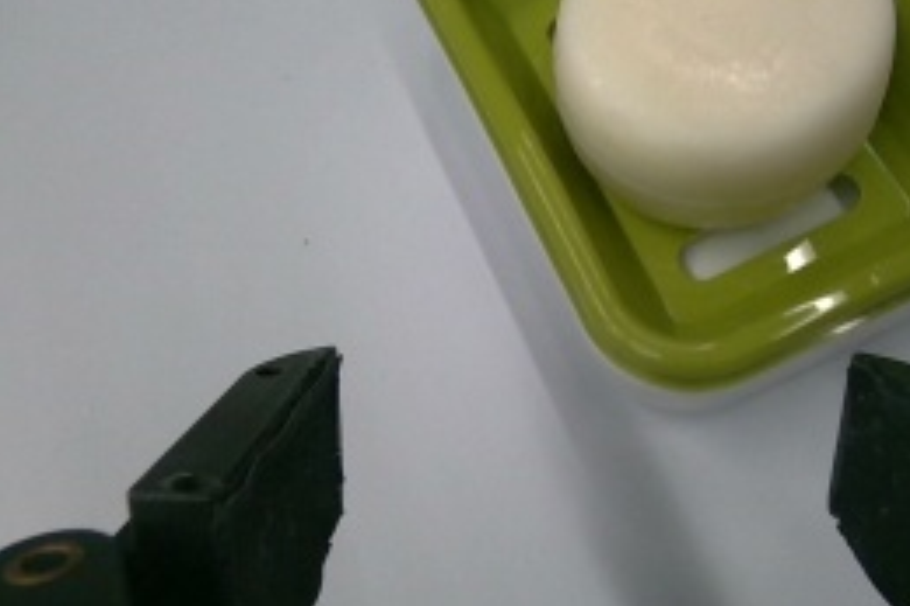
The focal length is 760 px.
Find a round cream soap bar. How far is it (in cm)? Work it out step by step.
Pixel: (729, 15)
Edge pixels: (558, 73), (887, 73)
Size in pixels = 887 − 558 = 329 px
Physical size ≈ 6.0 cm
Distance = focal length × physical size / size in pixels = 760 × 6.0 / 329 = 13.9 cm
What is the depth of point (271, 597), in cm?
7.4
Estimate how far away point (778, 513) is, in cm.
15.7
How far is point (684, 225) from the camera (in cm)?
16.0
